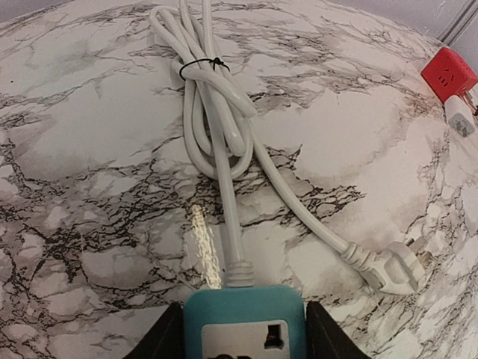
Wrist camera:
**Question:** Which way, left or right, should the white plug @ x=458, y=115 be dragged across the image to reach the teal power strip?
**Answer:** Left.

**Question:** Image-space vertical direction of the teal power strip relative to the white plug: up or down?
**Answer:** Down.

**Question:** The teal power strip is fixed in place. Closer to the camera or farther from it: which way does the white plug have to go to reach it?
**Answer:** Closer.

